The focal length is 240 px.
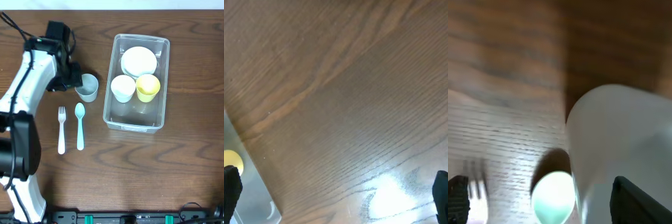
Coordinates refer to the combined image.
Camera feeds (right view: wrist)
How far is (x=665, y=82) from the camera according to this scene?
0.173 meters

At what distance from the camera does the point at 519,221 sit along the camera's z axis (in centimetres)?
19.5

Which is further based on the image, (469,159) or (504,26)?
(469,159)

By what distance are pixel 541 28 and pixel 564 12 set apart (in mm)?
17

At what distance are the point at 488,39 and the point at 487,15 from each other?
0.014m

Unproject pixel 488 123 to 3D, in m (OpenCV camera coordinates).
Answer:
(-0.049, 0.008, 0.160)

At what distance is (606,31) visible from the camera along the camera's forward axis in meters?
0.153

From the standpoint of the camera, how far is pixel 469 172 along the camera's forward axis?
0.561 ft

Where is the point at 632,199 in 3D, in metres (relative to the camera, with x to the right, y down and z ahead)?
(0.022, 0.027, 0.077)

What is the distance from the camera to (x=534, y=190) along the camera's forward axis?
181mm

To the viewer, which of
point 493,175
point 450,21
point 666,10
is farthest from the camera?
point 493,175

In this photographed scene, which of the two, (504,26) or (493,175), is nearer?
(504,26)

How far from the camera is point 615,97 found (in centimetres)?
14.4

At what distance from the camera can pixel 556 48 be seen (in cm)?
15.1

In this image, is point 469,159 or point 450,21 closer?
point 450,21

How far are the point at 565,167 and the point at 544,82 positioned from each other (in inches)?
2.65

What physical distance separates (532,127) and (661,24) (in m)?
0.107

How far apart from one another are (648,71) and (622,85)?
20mm

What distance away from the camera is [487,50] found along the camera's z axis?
14.3 cm

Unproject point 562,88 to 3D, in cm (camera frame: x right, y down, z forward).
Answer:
(0.1, -1.5, 16.1)

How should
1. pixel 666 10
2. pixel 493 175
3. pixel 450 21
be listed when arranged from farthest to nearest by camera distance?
pixel 493 175
pixel 666 10
pixel 450 21

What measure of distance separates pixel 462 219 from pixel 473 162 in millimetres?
80

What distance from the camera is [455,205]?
0.084 metres
